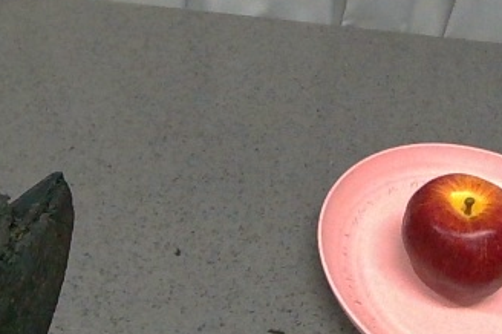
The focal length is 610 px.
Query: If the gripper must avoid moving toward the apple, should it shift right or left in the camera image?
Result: Left.
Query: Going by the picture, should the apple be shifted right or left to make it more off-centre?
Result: Right.
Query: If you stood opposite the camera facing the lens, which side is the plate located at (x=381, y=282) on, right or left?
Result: Left.
